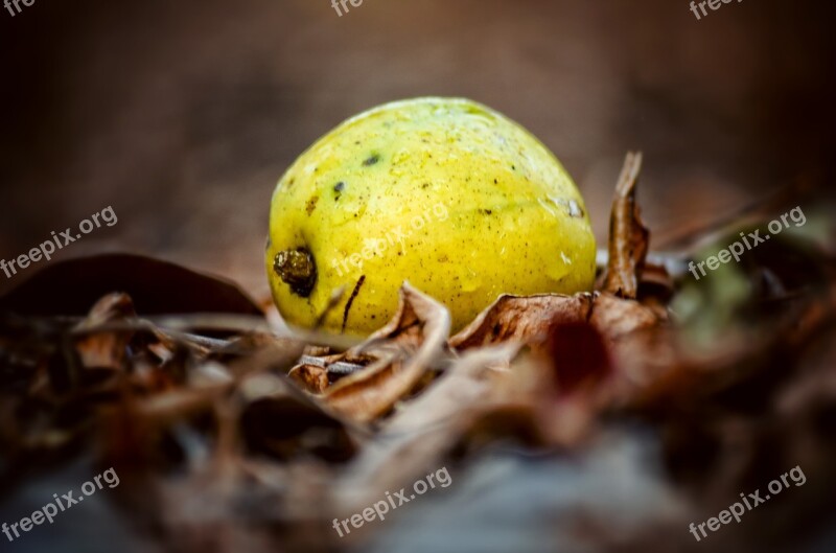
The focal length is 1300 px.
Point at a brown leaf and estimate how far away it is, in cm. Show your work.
Pixel: (626, 234)
Edge pixels: (623, 297), (630, 153)
Span in the image = √((630 - 623)² + (297 - 153)²) = 144 px
True span ≈ 2.9 cm
Distance = focal length × true span / span in the image = 1300 × 2.9 / 144 = 26.2 cm
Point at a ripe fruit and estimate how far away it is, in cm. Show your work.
Pixel: (423, 216)
Edge pixels: (270, 232), (580, 201)
Span in the image = √((580 - 270)² + (232 - 201)²) = 312 px
True span ≈ 5.7 cm
Distance = focal length × true span / span in the image = 1300 × 5.7 / 312 = 23.8 cm
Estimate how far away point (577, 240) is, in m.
0.247
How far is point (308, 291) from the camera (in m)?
0.246
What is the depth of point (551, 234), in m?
0.241
